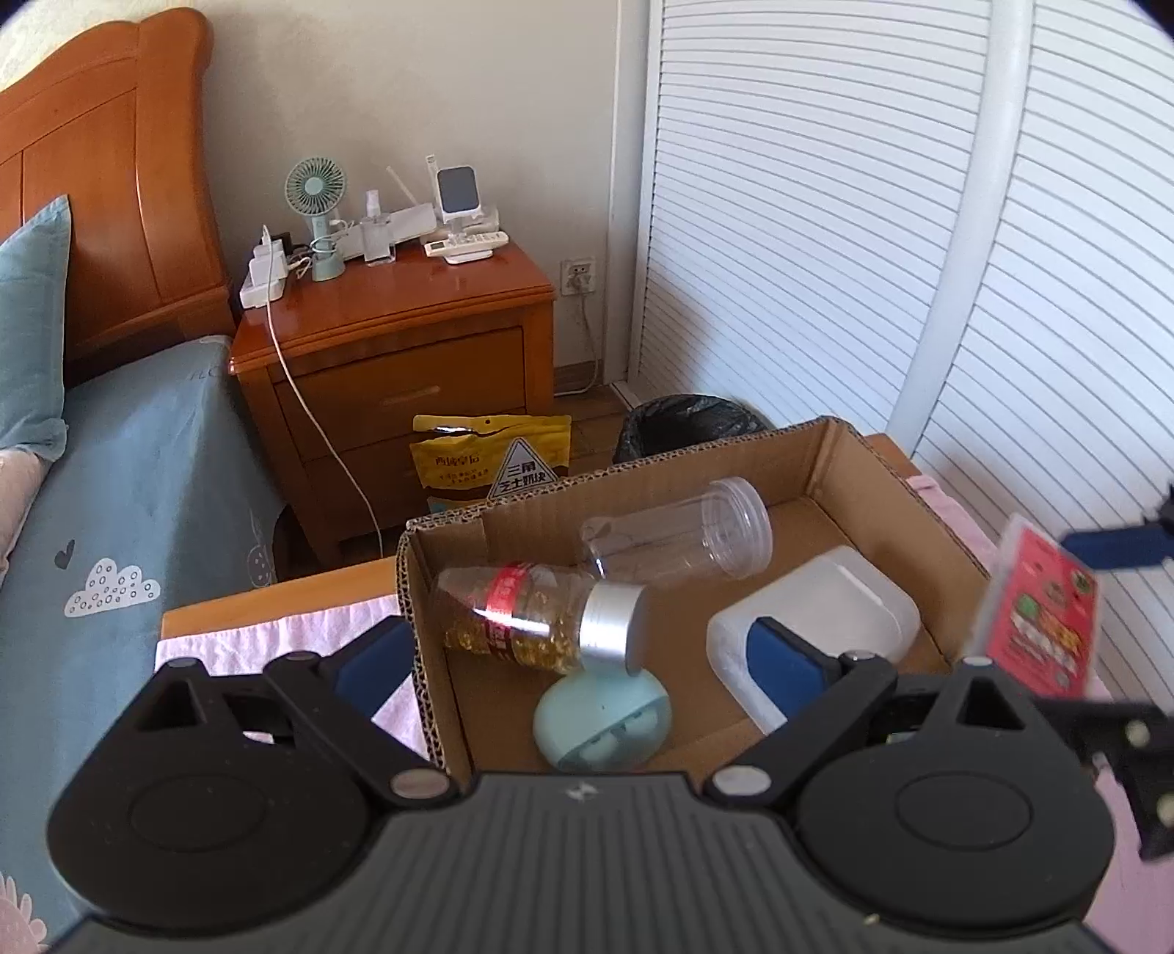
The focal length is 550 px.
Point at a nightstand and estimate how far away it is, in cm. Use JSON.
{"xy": [381, 346], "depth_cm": 70.1}
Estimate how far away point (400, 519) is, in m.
0.921
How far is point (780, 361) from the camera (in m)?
0.832
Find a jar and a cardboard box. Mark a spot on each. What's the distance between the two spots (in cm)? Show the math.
Jar: pixel (532, 614), depth ≈ 21.6 cm
Cardboard box: pixel (825, 485), depth ≈ 32.0 cm
Gap across the image ≈ 18.2 cm
Depth gap = 32.0 − 21.6 = 10.4 cm
Straight-line distance = √(gap across the image² + depth gap²) = √(18.2² + 10.4²) = 21.0 cm
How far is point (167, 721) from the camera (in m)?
0.067
